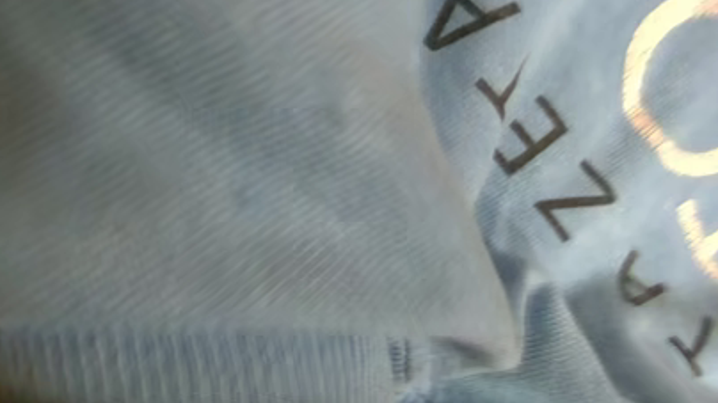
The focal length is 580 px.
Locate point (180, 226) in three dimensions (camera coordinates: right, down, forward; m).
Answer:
(-0.020, 0.003, 0.062)

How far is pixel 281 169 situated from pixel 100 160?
20 mm

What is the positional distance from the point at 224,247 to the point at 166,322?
0.010 metres

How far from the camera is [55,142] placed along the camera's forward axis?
2.26 inches

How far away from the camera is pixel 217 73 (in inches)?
2.44

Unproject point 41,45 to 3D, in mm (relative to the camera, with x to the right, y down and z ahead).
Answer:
(-33, -16, 57)

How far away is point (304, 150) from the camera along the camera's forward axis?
0.066 metres

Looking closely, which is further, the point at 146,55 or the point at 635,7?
the point at 635,7

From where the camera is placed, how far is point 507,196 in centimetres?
12.8

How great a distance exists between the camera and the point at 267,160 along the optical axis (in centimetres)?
6.5

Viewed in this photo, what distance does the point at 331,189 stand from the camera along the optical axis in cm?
6.8

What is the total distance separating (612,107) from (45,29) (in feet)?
0.415

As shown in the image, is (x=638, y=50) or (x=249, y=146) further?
(x=638, y=50)

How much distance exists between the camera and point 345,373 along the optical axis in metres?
0.070

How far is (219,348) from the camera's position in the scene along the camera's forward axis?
0.210 feet

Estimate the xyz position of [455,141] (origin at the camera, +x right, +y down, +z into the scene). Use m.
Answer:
(0.019, -0.012, 0.117)

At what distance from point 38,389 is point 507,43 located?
0.107 m

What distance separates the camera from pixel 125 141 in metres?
0.059

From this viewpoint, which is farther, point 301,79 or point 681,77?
point 681,77
